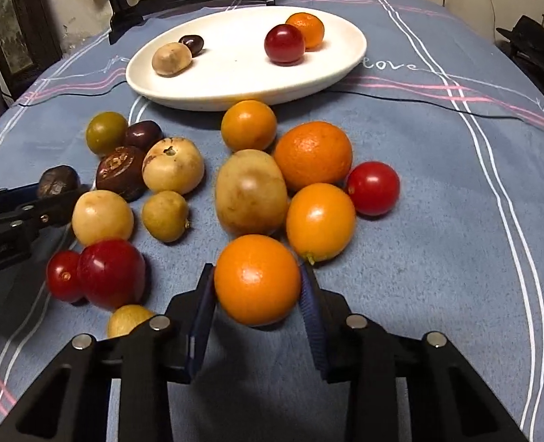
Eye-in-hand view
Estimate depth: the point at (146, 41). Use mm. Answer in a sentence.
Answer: The camera sees the point at (146, 41) at a depth of 349 mm.
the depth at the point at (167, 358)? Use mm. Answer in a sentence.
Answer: Along the camera's viewing axis, the point at (167, 358) is 65 mm out.
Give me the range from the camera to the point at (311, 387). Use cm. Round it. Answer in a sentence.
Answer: In this image, the depth of the point at (311, 387) is roughly 10 cm.
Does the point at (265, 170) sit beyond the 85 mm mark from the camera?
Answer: yes
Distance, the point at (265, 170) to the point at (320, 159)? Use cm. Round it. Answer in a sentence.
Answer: The 3D distance between the point at (265, 170) and the point at (320, 159) comes to 3 cm.
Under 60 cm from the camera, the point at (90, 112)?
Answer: yes
